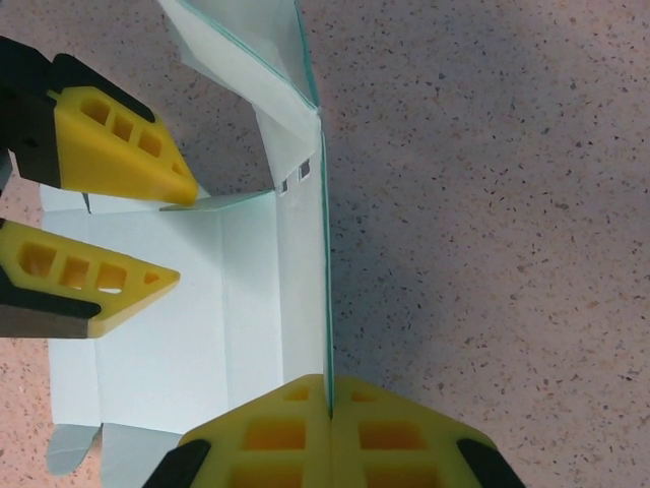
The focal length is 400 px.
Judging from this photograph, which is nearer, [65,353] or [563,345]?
[563,345]

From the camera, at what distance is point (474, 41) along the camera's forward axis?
252 mm

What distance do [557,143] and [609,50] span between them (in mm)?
65

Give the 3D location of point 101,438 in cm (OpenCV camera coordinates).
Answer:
(-14.8, 12.5, 25.9)

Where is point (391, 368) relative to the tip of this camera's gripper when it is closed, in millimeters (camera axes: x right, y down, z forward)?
(38, 39, 148)

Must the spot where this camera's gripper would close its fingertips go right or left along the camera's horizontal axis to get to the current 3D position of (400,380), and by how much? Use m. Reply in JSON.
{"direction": "right", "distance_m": 0.043}

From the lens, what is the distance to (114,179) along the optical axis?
0.563 feet

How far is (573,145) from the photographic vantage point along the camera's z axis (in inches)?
9.31

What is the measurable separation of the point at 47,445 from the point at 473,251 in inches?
12.37

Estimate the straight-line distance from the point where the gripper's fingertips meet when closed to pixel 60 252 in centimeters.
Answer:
10.4

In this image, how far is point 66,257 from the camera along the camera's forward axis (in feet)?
0.438

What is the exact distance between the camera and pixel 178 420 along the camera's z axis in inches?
9.57

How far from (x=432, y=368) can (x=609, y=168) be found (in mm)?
158

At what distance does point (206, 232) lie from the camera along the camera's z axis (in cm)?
24.3

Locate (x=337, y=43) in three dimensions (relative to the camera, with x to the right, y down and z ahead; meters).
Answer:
(0.008, -0.138, 0.266)

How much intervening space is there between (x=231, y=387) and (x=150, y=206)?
0.124 metres

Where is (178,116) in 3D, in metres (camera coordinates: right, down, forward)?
(-0.105, -0.093, 0.281)

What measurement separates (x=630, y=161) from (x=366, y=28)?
18.2 centimetres

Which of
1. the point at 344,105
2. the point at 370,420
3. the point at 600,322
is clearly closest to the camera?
the point at 370,420

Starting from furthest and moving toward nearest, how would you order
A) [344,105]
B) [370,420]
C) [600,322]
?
[344,105] → [600,322] → [370,420]

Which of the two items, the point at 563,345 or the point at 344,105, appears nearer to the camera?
the point at 563,345

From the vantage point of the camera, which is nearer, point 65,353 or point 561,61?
point 561,61

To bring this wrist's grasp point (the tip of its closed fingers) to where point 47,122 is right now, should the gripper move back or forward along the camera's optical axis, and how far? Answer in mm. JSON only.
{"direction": "forward", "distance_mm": 51}

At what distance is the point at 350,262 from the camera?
25.1cm

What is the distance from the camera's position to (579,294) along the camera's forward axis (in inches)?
9.00

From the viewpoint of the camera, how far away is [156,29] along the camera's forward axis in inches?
11.41

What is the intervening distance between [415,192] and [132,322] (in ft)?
0.645
